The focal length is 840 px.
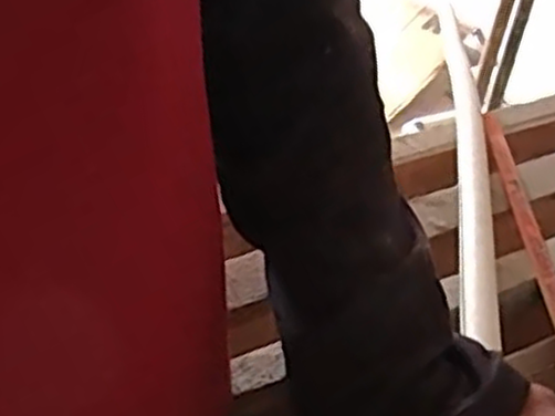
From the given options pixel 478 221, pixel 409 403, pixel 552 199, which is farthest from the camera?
pixel 552 199

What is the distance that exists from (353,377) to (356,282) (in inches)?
1.59

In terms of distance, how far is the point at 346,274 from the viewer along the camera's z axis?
0.361m

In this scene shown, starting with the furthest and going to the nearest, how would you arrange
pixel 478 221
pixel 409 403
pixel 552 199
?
1. pixel 552 199
2. pixel 478 221
3. pixel 409 403

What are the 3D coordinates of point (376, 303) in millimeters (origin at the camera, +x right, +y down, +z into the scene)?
(42, 40, 353)

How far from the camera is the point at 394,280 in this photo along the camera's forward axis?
35.4 cm

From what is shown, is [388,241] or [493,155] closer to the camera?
[388,241]

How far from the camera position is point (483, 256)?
1.633ft

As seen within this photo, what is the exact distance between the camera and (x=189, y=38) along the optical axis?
0.882 feet

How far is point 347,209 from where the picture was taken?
1.180 feet

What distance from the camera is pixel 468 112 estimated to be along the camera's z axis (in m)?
0.671

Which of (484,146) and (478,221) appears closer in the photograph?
(478,221)

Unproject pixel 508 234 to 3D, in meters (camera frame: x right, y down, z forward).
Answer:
(0.153, 0.017, 0.552)

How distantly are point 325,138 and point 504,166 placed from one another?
0.304 meters

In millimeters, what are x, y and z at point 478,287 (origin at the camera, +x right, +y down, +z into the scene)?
(115, 45, 476)

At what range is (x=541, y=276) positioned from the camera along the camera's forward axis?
1.677 ft

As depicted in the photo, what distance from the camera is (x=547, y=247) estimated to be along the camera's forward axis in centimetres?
54.1

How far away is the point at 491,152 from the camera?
63.2cm

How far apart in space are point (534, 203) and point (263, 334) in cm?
23.8

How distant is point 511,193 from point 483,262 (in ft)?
0.367

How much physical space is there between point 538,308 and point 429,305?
0.554 ft

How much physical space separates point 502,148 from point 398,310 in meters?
0.325

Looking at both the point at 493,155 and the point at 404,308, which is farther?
the point at 493,155
